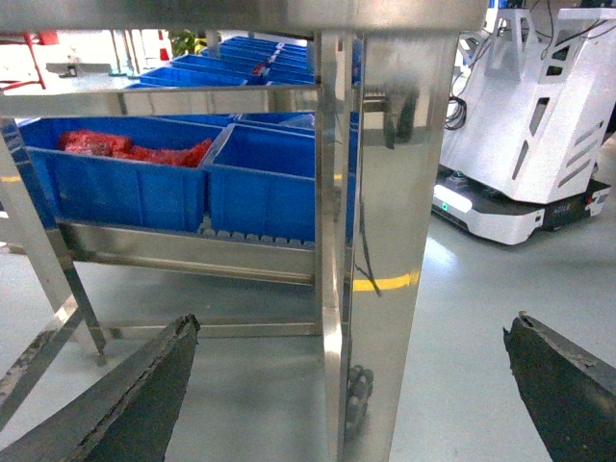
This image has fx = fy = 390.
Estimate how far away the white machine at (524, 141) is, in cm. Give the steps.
Real size ≈ 69.7 cm
Opposite edges: (518, 242), (532, 22)
Size in pixels = √((532 - 518)² + (242 - 22)²) = 220 px
Distance = focal length × real size / size in pixels = 390 × 69.7 / 220 = 123.6 cm
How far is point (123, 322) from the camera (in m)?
0.98
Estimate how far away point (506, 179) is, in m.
1.31
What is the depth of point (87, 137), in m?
1.06
